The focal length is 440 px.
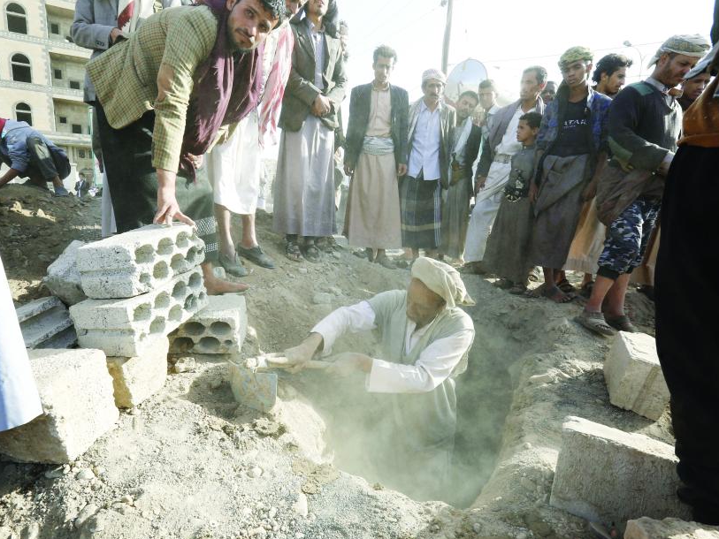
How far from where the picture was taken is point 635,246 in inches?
129

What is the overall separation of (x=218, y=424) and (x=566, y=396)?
2.07 metres

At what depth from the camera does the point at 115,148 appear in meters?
2.15

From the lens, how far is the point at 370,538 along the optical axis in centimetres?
144

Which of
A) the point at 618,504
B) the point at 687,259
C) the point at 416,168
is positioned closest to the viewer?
the point at 687,259

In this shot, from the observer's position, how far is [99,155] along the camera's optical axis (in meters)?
3.07

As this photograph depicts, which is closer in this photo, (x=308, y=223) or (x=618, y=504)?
(x=618, y=504)

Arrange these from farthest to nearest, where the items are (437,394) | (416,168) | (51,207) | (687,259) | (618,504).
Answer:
(416,168) > (51,207) > (437,394) > (618,504) > (687,259)

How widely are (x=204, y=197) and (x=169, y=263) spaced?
69 cm

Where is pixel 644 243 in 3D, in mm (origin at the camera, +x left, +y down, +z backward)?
(-2152, -195, -3435)

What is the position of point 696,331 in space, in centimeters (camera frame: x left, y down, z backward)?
(-102, 19, -138)

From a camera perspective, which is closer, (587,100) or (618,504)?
(618,504)

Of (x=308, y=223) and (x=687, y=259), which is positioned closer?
(x=687, y=259)

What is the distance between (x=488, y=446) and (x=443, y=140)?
3.08 meters

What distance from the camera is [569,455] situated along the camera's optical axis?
5.49 feet

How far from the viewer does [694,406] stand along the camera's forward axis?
140 centimetres

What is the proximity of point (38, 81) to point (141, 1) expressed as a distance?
2160 cm

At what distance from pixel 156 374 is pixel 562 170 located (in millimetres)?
3584

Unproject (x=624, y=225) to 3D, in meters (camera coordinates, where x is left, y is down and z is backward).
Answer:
(-1.93, -0.32, -3.30)

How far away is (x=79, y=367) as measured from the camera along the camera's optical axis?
153cm

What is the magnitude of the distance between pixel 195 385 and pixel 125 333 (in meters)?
0.50

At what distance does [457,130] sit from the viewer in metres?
5.09

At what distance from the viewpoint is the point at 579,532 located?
1.59m
